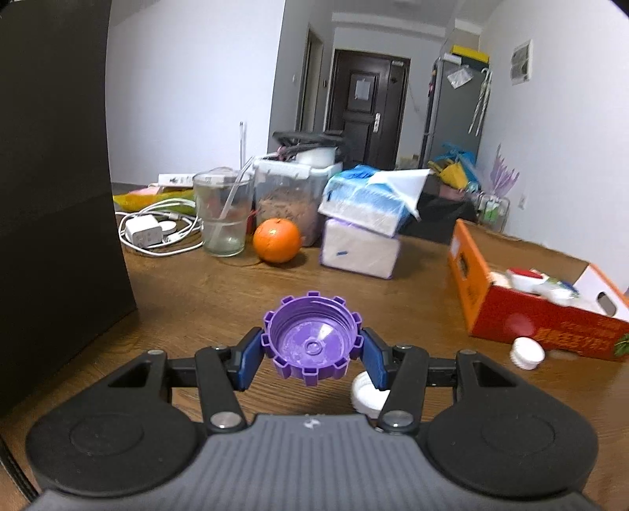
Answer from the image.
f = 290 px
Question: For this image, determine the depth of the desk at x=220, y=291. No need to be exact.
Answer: 0.3 m

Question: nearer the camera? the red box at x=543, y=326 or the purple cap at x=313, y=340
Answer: The purple cap

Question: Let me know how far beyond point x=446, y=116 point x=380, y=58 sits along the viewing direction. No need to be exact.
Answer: 1.2 m

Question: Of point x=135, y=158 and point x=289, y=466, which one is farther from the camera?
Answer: Point x=135, y=158

